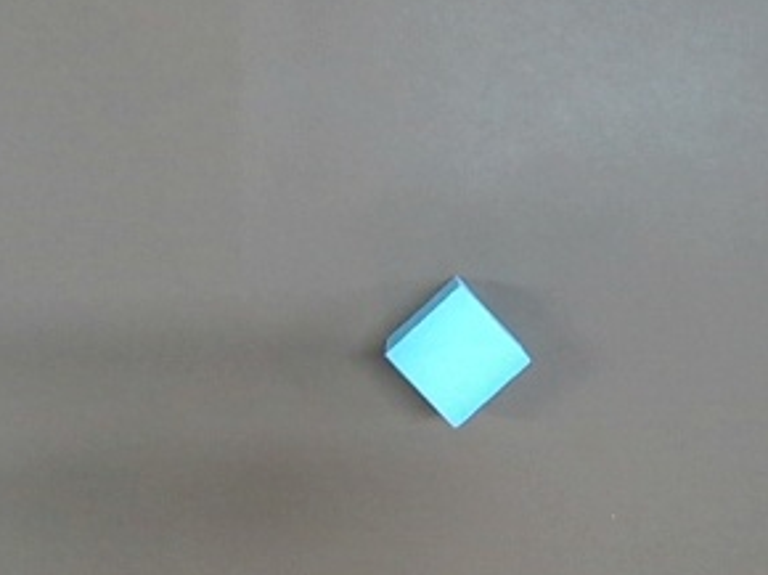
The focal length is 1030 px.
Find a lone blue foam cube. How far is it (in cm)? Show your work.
Position in the image: (456, 351)
Edge pixels: (415, 310), (494, 395)
Size in pixels = sqrt((494 - 415)**2 + (395 - 310)**2) = 116 px
True size ~ 6.7 cm
Depth = focal length * true size / size in pixels = 1030 * 6.7 / 116 = 59.5 cm
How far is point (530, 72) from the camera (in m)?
0.624
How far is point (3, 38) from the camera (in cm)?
63.1
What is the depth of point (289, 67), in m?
0.628
